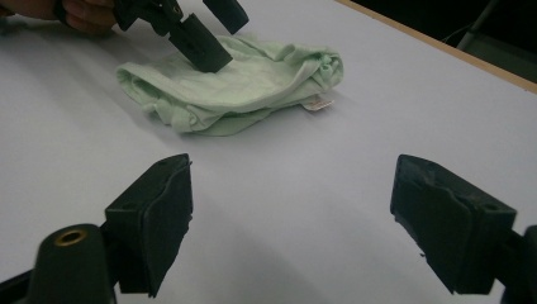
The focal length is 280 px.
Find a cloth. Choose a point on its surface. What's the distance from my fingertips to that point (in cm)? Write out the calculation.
Where the fingertips would meet: pixel (289, 167), depth: about 11.2 cm
Cloth: pixel (241, 89), depth: about 18.8 cm
Forward = object depth - fingertip depth = 18.8 - 11.2 = 7.6 cm
Right of the fingertips: about -2.7 cm
Down from the fingertips: about -4.9 cm
Total distance = sqrt(forward^2 + right^2 + down^2) = sqrt(7.6^2 + (-2.7)^2 + (-4.9)^2) = 9.4 cm
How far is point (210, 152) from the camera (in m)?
0.171
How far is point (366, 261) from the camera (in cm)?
13.9
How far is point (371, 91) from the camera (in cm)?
25.1
